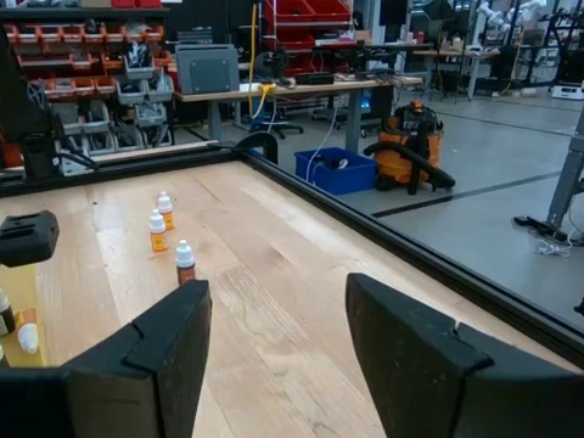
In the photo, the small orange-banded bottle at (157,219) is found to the left of the gripper.
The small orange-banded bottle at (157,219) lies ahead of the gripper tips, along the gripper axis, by 339 millimetres.
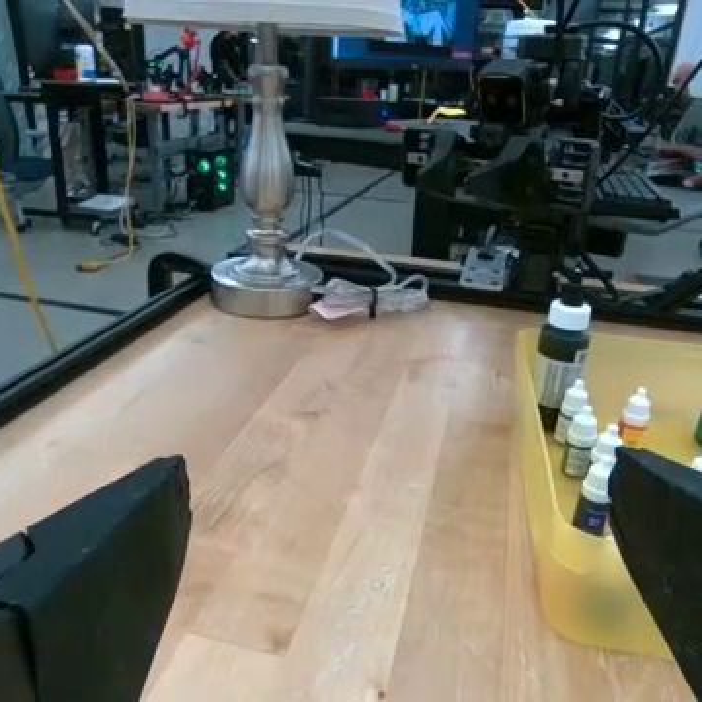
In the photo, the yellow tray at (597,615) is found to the right of the gripper.
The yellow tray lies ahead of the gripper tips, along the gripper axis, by 128 millimetres.
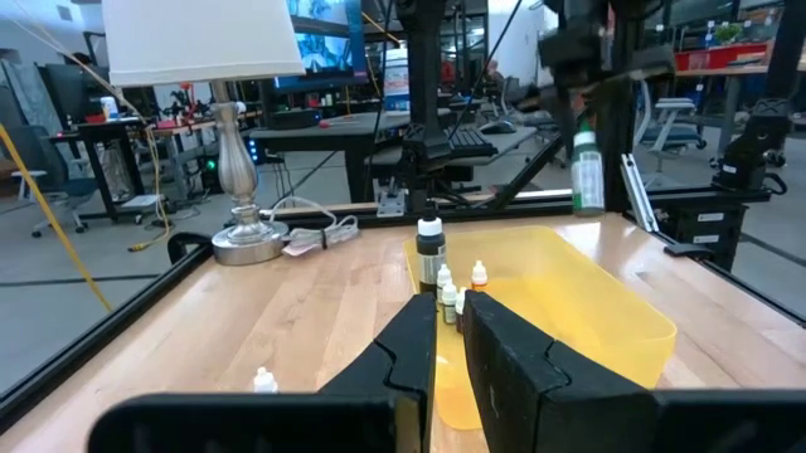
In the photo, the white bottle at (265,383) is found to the left of the gripper.
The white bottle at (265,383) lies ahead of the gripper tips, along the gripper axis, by 174 millimetres.
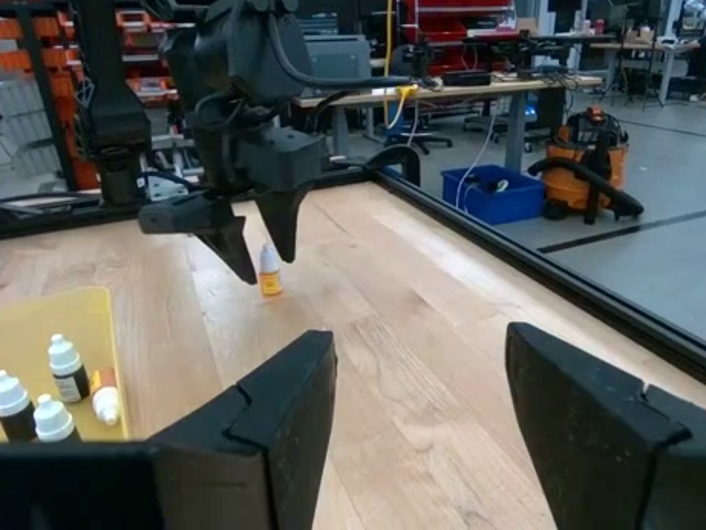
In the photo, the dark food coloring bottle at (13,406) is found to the left of the gripper.
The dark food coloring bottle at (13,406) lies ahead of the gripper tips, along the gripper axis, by 143 millimetres.
